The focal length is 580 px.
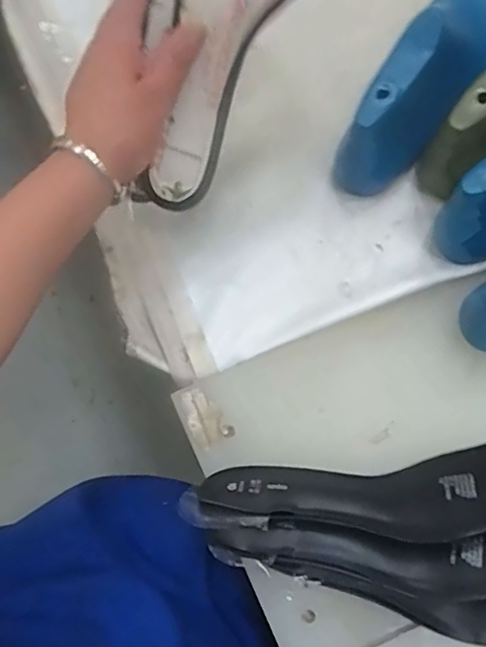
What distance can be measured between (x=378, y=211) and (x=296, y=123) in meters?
0.116

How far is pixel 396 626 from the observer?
399mm

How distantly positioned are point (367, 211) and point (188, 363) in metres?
0.210

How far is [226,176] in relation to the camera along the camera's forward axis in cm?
55.9

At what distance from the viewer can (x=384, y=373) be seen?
0.482 metres

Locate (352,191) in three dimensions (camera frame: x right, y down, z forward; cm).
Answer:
(9.7, -11.2, 53.6)

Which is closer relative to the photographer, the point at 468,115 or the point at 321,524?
the point at 321,524

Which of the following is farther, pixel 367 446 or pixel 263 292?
pixel 263 292

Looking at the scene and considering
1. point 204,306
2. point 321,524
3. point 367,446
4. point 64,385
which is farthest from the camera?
point 64,385

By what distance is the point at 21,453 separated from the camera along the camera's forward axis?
4.412 ft

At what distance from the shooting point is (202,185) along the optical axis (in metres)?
0.472

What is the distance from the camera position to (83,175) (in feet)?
1.329

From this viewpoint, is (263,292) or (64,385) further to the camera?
(64,385)

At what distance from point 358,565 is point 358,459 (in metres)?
0.091

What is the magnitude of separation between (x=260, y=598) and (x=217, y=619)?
3.15 inches

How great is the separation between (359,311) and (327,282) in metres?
0.039

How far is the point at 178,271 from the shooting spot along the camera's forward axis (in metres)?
0.516

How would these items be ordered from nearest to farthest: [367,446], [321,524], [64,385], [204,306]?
[321,524], [367,446], [204,306], [64,385]

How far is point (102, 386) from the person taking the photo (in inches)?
55.19

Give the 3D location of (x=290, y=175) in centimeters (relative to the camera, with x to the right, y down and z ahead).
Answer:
(4.4, -12.9, 55.6)

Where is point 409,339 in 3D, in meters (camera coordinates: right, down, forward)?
(0.140, 0.015, 0.489)

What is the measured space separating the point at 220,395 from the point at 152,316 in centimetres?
9.0

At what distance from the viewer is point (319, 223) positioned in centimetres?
53.5
